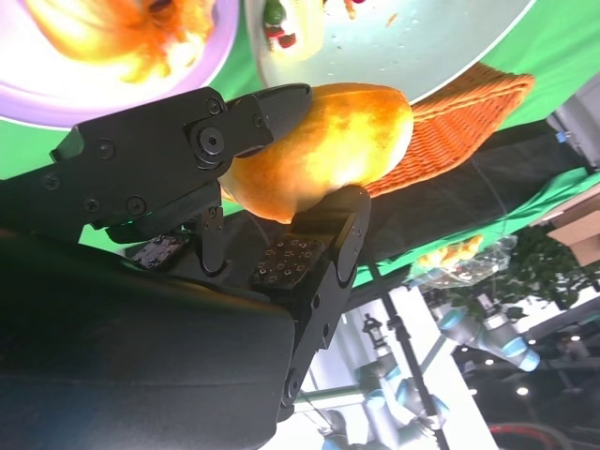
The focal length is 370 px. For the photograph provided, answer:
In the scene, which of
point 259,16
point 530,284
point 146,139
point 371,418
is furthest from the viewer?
point 530,284

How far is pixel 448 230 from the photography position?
1.027 m

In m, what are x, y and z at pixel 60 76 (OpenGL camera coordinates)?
(-0.165, 0.100, -0.243)

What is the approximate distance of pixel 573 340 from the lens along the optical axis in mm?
4495

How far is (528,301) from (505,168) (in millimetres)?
3678

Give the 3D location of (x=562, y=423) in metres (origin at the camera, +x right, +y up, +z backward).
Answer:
(3.008, -2.332, -4.220)

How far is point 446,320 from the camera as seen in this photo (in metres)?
1.592

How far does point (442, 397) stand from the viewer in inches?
73.75

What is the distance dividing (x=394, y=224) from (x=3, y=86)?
2.949ft

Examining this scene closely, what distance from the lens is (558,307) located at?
3983 mm

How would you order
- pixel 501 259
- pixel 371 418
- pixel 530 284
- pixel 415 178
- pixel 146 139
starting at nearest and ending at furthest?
1. pixel 146 139
2. pixel 415 178
3. pixel 501 259
4. pixel 371 418
5. pixel 530 284

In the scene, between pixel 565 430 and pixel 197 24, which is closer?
pixel 197 24

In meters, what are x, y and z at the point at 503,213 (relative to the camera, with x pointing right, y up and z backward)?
(0.577, 0.032, -1.050)

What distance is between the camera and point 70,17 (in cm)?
18.9

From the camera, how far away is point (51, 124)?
0.263 metres

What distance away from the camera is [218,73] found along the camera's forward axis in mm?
296

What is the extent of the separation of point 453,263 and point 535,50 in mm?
767

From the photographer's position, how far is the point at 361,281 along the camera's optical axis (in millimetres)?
1132

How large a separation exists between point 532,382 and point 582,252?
350.0 centimetres

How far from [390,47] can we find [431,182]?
0.808m

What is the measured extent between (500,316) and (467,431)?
39.08 inches

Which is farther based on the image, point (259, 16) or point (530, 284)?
point (530, 284)
